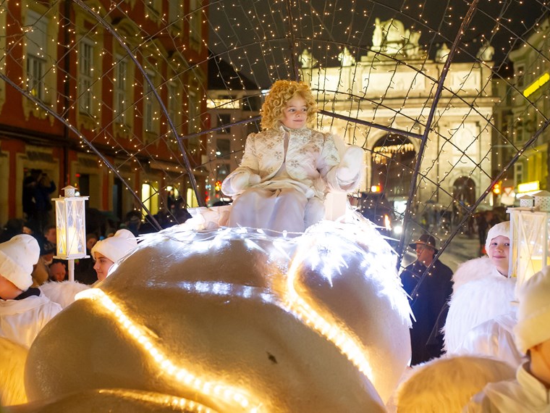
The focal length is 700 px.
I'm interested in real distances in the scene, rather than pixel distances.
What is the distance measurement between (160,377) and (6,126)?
12.6 m

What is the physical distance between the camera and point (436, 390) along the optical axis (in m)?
2.56

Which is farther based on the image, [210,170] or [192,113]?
[192,113]

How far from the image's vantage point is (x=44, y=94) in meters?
15.2

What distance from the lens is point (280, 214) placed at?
355 cm

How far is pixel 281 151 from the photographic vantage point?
4.26 m

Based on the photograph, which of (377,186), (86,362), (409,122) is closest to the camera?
(86,362)

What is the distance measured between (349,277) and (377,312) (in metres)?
0.16

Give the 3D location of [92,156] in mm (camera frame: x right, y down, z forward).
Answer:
(-4553, -1253, 17352)

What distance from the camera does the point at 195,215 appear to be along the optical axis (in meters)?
3.81

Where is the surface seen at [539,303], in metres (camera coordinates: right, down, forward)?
(0.81, 0.30, 2.18)

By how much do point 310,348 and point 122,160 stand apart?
55.1ft

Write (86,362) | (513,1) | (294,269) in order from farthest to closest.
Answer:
(513,1), (294,269), (86,362)

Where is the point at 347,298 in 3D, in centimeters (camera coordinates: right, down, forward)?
(26, 33, 250)

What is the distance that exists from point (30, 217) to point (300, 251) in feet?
39.1

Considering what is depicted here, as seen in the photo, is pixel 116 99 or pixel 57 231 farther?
pixel 116 99

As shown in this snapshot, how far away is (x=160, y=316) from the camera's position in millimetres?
2202

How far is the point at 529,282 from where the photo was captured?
2.30 metres

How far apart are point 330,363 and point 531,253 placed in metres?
1.84

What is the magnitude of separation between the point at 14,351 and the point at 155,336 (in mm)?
1282

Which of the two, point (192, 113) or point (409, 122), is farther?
point (409, 122)

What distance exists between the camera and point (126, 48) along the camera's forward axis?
487cm

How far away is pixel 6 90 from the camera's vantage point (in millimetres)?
13683
